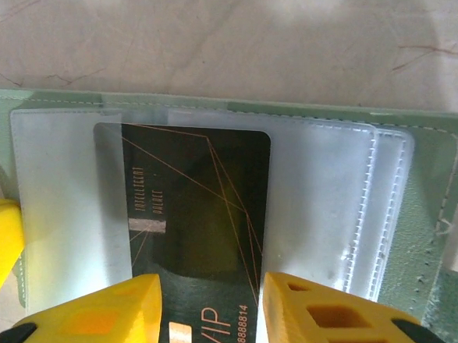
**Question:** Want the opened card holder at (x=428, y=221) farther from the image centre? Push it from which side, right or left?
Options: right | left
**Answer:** left

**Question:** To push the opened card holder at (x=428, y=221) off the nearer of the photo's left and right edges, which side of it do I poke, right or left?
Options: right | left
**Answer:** left

